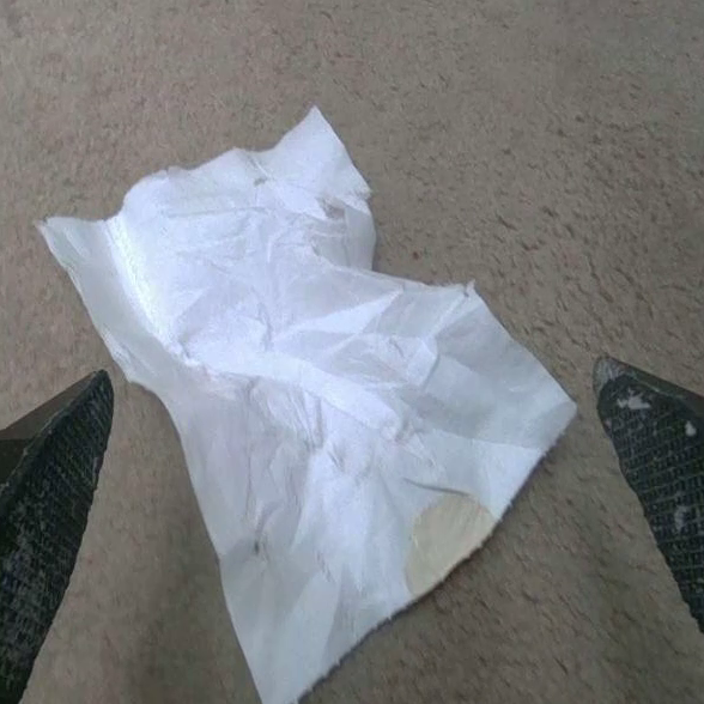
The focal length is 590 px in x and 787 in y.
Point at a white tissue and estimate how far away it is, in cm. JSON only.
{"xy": [316, 406], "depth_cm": 18.0}
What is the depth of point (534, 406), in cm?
18.3
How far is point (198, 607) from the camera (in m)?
0.159
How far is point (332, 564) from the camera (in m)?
0.164
